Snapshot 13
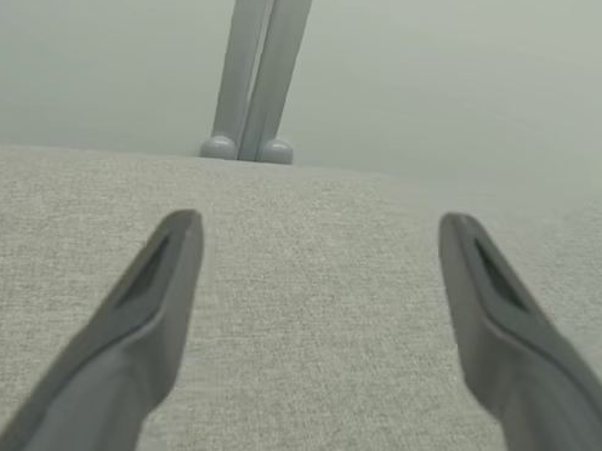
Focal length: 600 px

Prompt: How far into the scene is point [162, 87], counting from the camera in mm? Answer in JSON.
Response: {"result_mm": 613}

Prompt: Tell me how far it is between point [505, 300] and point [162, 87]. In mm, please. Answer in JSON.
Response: {"result_mm": 579}

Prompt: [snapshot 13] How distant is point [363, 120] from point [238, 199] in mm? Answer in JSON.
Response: {"result_mm": 415}

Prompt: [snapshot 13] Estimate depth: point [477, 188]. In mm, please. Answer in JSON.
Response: {"result_mm": 424}

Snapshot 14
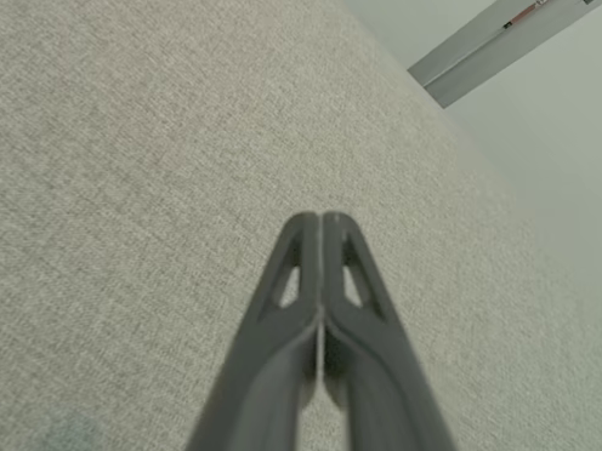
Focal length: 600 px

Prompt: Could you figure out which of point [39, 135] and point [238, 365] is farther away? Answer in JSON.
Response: {"result": "point [39, 135]"}

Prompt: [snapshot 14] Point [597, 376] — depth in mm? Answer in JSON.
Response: {"result_mm": 376}

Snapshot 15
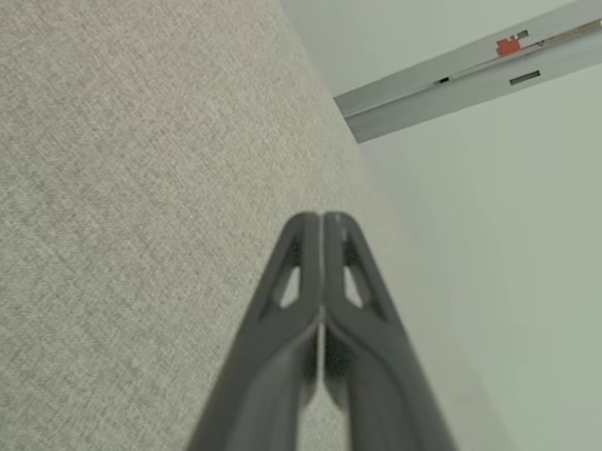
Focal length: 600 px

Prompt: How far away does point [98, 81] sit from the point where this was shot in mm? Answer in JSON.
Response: {"result_mm": 210}

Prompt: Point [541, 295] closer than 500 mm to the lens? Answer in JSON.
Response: {"result": false}

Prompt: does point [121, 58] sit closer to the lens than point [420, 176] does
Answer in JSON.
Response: {"result": true}

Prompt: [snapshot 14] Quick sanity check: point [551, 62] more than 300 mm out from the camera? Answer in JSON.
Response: {"result": true}

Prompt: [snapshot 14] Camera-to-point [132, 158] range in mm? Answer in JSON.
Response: {"result_mm": 199}

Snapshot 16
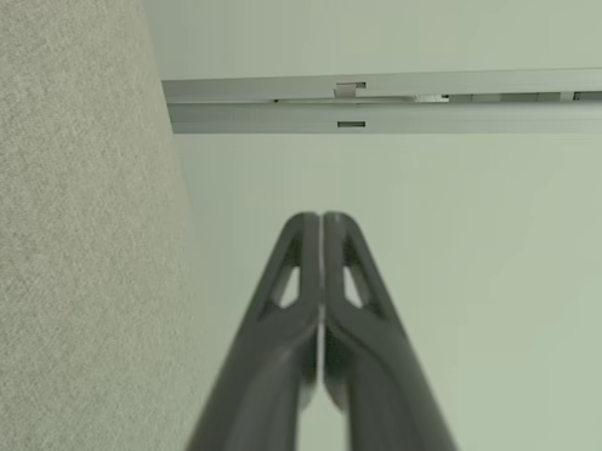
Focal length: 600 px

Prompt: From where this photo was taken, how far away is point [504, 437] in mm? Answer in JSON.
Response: {"result_mm": 1073}

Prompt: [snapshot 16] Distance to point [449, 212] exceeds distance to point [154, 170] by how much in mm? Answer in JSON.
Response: {"result_mm": 427}

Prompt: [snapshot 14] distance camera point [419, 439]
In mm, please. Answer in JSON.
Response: {"result_mm": 66}

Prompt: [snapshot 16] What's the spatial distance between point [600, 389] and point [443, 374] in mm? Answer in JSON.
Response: {"result_mm": 262}

